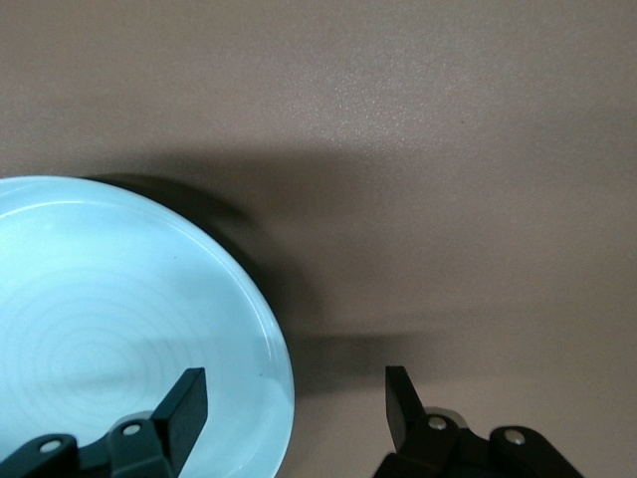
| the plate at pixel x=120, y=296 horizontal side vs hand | Left |
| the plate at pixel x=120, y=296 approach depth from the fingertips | 12 millimetres |
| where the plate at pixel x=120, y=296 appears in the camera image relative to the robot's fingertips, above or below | Above |
